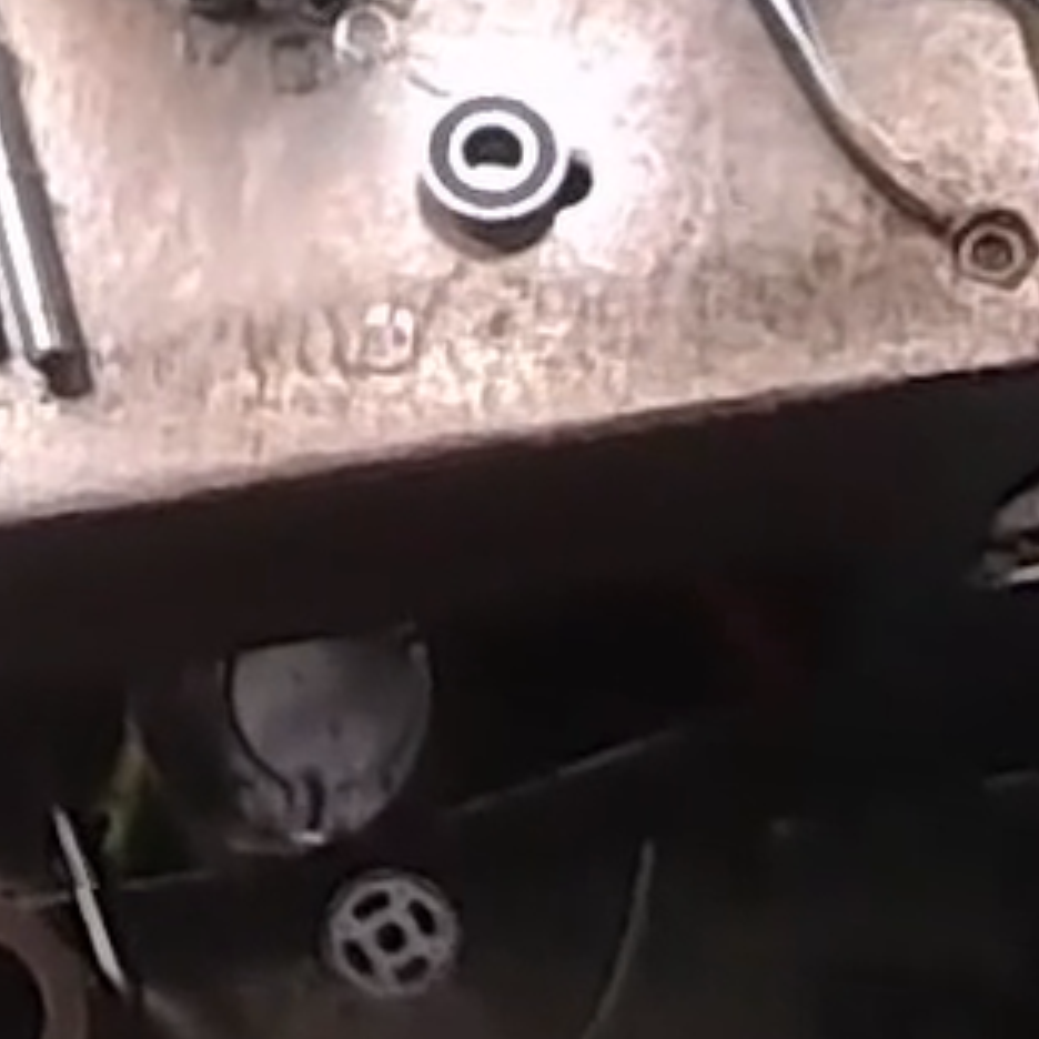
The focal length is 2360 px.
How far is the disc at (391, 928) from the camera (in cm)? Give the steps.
Opposite edges: (321, 936), (461, 936)
True size ≈ 5.6 cm
Size in the image = 461 − 321 = 140 px
Distance = focal length × true size ÷ size in the image = 2360 × 5.6 ÷ 140 = 94.4 cm
